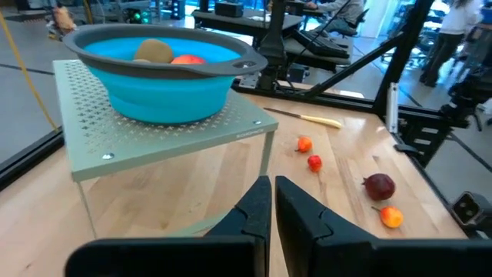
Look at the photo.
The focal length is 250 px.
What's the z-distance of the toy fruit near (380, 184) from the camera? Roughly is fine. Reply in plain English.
From where the picture was taken, the toy fruit near (380, 184) is about 0.43 m away.

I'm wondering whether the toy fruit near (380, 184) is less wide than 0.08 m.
Yep.

